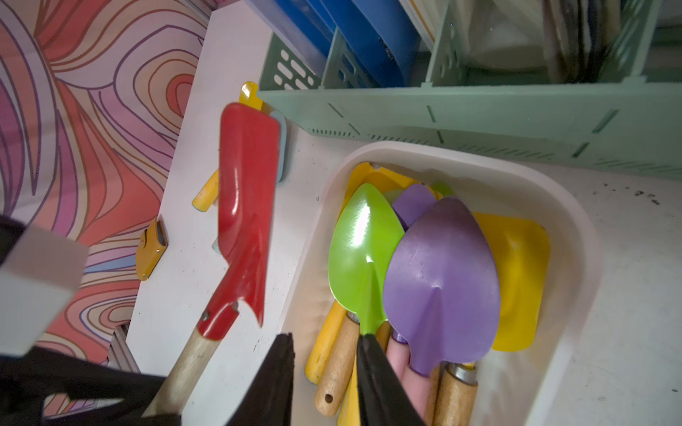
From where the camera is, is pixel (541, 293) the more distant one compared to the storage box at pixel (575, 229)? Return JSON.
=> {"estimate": true}
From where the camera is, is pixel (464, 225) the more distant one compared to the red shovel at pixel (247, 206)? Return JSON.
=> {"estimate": true}
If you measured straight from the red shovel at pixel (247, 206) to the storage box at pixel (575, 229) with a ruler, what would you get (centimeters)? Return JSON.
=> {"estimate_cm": 16.2}
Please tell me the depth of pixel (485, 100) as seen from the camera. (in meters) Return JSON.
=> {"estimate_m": 0.129}
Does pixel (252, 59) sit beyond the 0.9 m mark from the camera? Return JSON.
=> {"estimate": false}
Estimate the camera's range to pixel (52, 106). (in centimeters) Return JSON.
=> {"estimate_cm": 41.6}
